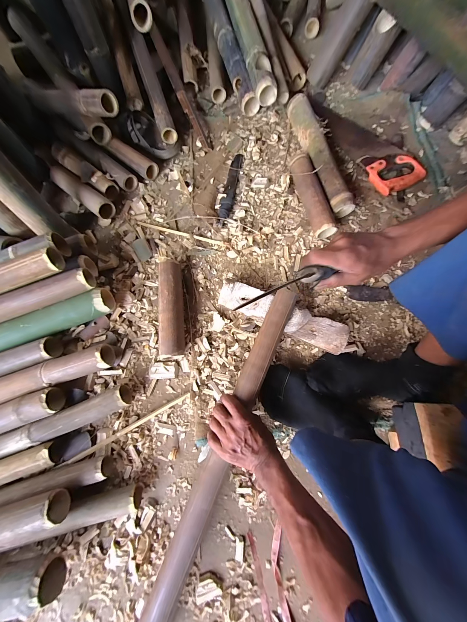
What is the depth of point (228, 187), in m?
0.648
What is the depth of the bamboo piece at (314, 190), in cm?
60.9
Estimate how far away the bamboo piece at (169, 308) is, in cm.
53.6
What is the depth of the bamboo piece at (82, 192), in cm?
64.7
